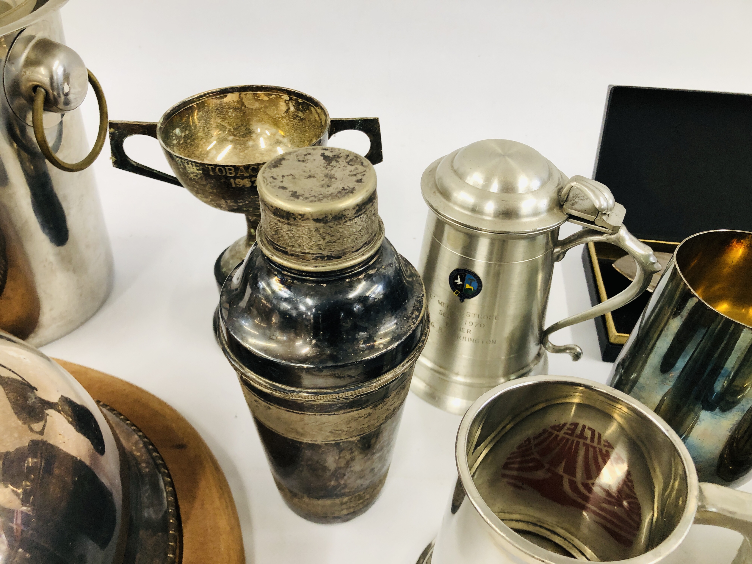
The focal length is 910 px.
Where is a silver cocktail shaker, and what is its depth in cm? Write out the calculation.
Position in the image: (324, 330)
Endpoints: (315, 147), (333, 520)
Size in the image = sqrt((333 - 315)**2 + (520 - 147)**2) = 373 px
Physical size ~ 18.3 cm
Distance = focal length * physical size / size in the image = 910 * 18.3 / 373 = 44.6 cm
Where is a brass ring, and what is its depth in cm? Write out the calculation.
Position in the image: (43, 137)
Endpoints: (54, 165), (91, 71)
Size in the image = sqrt((91 - 54)**2 + (165 - 71)**2) = 101 px
Physical size ~ 6.2 cm
Distance = focal length * physical size / size in the image = 910 * 6.2 / 101 = 55.9 cm
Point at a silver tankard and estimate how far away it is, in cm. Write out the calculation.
Position in the image: (504, 265)
Endpoints: (450, 410), (544, 159)
Size in the image = sqrt((544 - 450)**2 + (410 - 159)**2) = 268 px
Physical size ~ 16.2 cm
Distance = focal length * physical size / size in the image = 910 * 16.2 / 268 = 55.0 cm
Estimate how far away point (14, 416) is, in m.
0.42
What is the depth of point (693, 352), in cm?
49.5
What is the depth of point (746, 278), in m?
0.56
